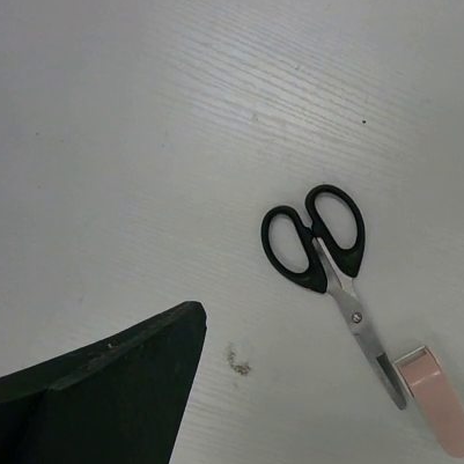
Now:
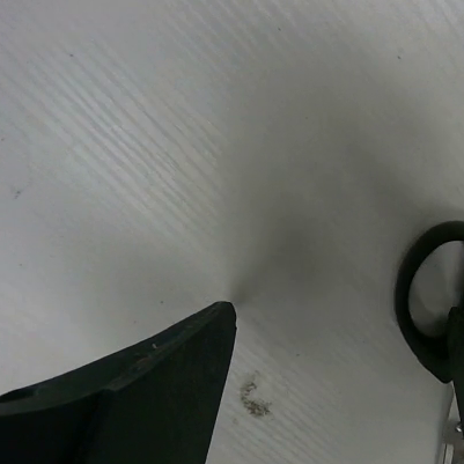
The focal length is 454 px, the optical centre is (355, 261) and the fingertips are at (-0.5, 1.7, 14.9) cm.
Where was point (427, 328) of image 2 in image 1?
[298, 269]
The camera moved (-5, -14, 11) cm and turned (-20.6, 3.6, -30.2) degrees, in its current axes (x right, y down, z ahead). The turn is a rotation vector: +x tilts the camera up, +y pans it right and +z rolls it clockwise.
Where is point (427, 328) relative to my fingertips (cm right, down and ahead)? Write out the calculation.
Match in image 1: (298, 269)
Lens distortion: small
Corrected for the turn = (298, 269) rotated by (20.6, -3.6, 30.2) degrees = (313, 65)
Shift in y = 65 − 328 = -263 px
Pixels from centre = 65 − 261 = -196 px
Depth = (focal length × move down − pixels from centre × move ahead) ÷ shift = (454 × (-14) − (-196) × 11) ÷ (-263) = (-6356 − (-2156)) ÷ (-263) = -4200 ÷ (-263) = 16.0 cm
Right of the camera = (x − centre x) × depth ÷ focal length = (427 − 355) × 16.0 ÷ 454 = 2.5 cm
Down from the camera = (y − centre y) × depth ÷ focal length = (328 − 261) × 16.0 ÷ 454 = 2.4 cm
From the fingertips = (right, down, depth) − fingertips = (2.5, 2.4, 16.0) − (-0.5, 1.7, 14.9) = (3.0, 0.7, 1.1) cm
Between the fingers? maybe
